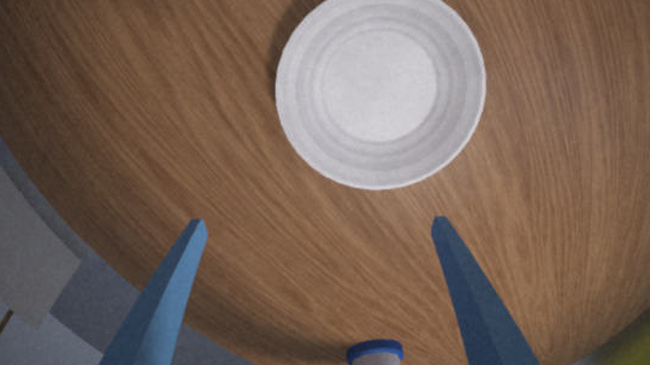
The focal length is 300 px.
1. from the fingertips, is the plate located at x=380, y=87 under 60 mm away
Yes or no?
no
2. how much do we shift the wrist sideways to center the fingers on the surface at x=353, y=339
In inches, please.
Close to 1.5 in right.
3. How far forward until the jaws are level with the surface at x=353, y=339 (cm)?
12.5 cm from the fingertips.
